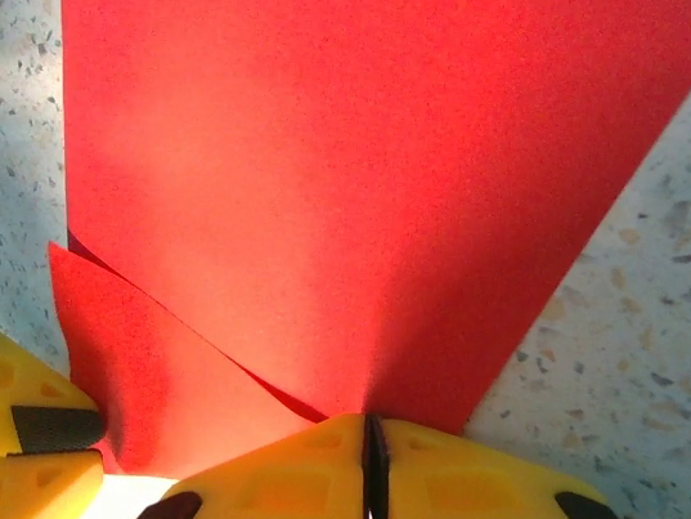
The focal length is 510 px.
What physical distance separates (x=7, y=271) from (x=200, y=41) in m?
0.11

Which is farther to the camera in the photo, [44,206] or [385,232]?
[44,206]

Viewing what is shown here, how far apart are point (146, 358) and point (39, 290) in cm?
5.0

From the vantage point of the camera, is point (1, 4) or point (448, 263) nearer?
point (448, 263)

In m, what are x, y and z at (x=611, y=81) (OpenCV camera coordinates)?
(0.032, -0.021, 0.058)

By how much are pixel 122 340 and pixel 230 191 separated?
0.197ft

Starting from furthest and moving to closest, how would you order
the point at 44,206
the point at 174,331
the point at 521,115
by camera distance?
1. the point at 44,206
2. the point at 174,331
3. the point at 521,115

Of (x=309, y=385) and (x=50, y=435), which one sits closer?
(x=309, y=385)

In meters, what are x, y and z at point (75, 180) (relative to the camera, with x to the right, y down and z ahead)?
(-0.067, -0.020, 0.128)

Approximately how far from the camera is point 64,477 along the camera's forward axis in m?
0.12

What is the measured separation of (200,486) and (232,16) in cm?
7.5

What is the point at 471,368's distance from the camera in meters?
0.08

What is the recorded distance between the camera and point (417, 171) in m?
0.08

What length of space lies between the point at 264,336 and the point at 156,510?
44 mm

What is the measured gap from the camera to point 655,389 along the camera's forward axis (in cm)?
6.4

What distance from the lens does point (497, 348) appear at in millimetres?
75

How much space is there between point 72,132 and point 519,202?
10.8 centimetres

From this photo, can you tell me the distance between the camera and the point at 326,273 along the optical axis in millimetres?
90

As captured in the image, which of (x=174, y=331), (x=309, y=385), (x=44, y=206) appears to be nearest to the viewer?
(x=309, y=385)

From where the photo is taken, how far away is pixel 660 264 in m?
0.06

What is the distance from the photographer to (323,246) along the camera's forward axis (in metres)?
0.09

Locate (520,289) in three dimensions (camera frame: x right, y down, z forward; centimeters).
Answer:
(2.5, 0.4, 7.1)

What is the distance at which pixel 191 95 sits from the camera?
98 mm
